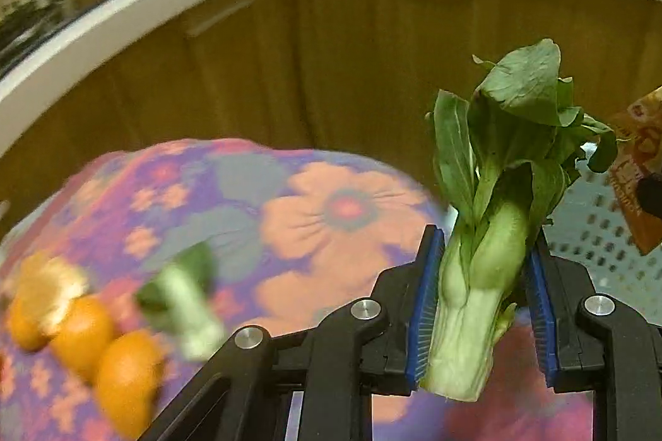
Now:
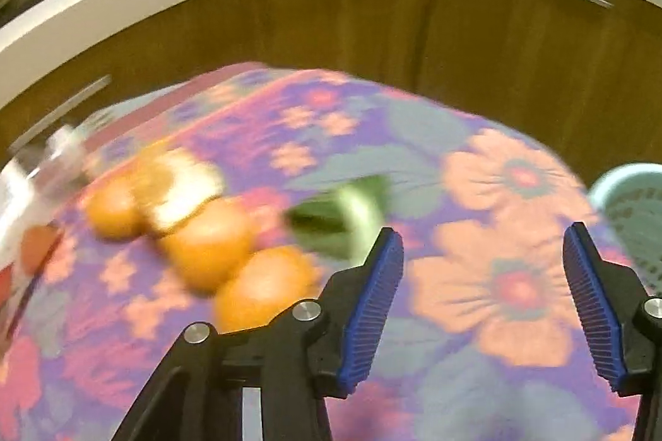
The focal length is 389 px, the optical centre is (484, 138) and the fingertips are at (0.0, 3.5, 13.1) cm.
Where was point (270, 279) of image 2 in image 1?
[123, 365]
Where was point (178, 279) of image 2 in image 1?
[76, 376]
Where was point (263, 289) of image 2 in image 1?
[120, 375]
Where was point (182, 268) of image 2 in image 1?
[70, 367]
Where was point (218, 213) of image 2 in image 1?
[79, 312]
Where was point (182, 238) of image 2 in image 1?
[62, 341]
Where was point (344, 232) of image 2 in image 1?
[167, 310]
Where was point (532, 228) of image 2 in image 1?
[354, 265]
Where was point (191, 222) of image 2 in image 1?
[65, 325]
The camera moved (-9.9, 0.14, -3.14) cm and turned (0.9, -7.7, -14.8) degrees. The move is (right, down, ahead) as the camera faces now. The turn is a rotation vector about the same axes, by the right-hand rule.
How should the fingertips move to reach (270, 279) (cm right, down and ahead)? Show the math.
Match in image 1: (123, 365)
Lens distortion: too large to triangulate
Depth ≈ 17.3 cm
Right of the camera ≈ -11.3 cm
Down from the camera ≈ 7.4 cm
From the fingertips = (right, down, depth) - fingertips = (-11.3, 7.4, 17.3) - (0.0, 3.5, 13.1) = (-11.3, 3.9, 4.2) cm
Between the fingers? no
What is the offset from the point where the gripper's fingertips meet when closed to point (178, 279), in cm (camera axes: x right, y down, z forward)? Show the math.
Match in image 1: (76, 376)
Lens distortion: too large to triangulate
Depth ≈ 16.9 cm
Right of the camera ≈ -18.6 cm
Down from the camera ≈ 8.5 cm
From the fingertips = (right, down, depth) - fingertips = (-18.6, 8.5, 16.9) - (0.0, 3.5, 13.1) = (-18.6, 5.0, 3.8) cm
Between the fingers? no
